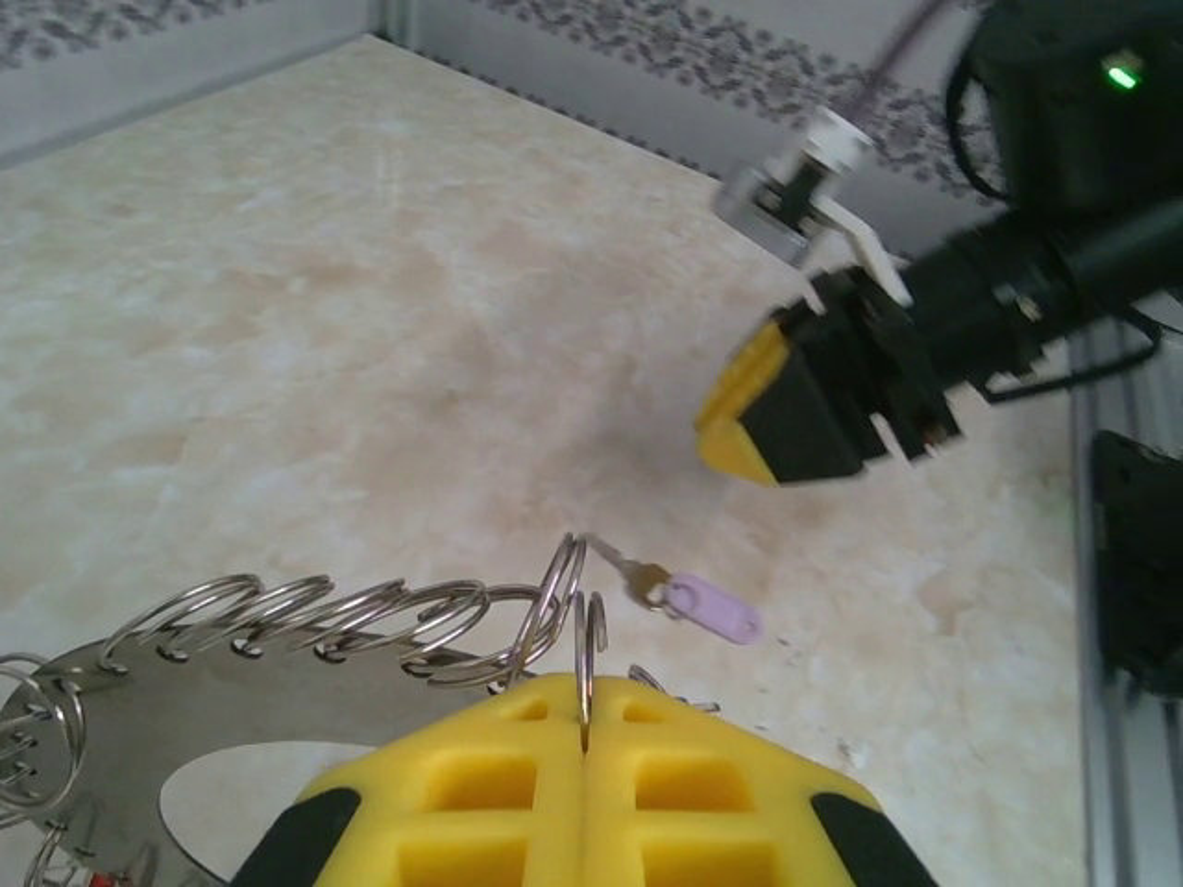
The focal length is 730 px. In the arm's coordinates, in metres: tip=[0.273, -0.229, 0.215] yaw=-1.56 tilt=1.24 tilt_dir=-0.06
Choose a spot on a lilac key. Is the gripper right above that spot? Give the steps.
Lilac key: at (692, 599)
Going straight down, the gripper lands: below the picture
Error right in the picture ≈ 0.093 m
Error up in the picture ≈ 0.154 m
Picture right, in the arm's axes = (cos(yaw), sin(yaw)) = (cos(-1.56), sin(-1.56)) = (0.011, -1.000)
Picture up, in the arm's axes = (-sin(yaw), cos(yaw)) = (1.000, 0.011)
Move = error right × picture right + error up × picture up = 0.093 × (0.011, -1.000) + 0.154 × (1.000, 0.011) = (0.155, -0.091) m
Target = tip + move = (0.273, -0.229) + (0.155, -0.091) = (0.428, -0.320) m
Distance to move = √(0.155² + (-0.091)²) = 0.180 m
Lined up (within 0.02 m)? 0.180 ≥ 0.02, so no
